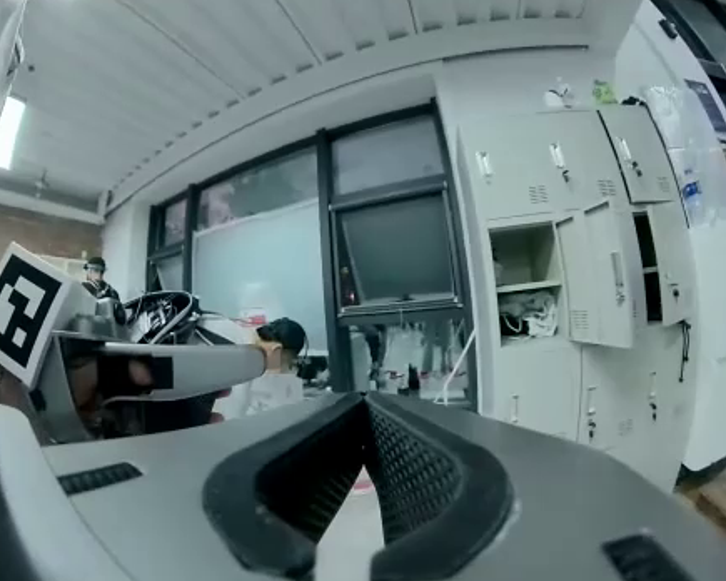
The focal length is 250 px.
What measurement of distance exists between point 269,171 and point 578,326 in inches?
95.57

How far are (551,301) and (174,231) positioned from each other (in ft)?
11.475

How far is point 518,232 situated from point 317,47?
5.806 ft

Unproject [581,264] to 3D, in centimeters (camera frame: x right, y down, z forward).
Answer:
(69.3, -7.0, 65.0)

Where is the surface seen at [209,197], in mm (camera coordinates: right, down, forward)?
(-1652, -972, 2350)

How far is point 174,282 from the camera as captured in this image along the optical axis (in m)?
2.527

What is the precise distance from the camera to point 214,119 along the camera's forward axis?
1782mm

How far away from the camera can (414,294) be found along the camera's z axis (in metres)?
1.830

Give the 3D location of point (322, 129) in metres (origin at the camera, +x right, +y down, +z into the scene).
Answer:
(-0.331, -1.316, 1.817)

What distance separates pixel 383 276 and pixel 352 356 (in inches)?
26.35

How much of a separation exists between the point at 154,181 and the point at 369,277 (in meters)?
2.664

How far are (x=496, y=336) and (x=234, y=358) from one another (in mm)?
854

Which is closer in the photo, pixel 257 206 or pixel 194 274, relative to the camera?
pixel 257 206

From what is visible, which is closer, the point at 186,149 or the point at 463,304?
the point at 463,304

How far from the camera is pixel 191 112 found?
166.0 cm

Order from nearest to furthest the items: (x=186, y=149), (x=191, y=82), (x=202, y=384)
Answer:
(x=202, y=384), (x=191, y=82), (x=186, y=149)

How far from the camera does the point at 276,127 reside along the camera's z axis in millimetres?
1737

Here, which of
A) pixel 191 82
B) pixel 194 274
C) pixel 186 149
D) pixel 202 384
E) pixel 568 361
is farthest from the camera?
pixel 194 274

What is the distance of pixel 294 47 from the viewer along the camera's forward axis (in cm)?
125.8

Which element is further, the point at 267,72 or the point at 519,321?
the point at 267,72

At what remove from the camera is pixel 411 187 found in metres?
1.582

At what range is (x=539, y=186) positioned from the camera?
75.6 cm

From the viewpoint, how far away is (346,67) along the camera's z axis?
1.405m
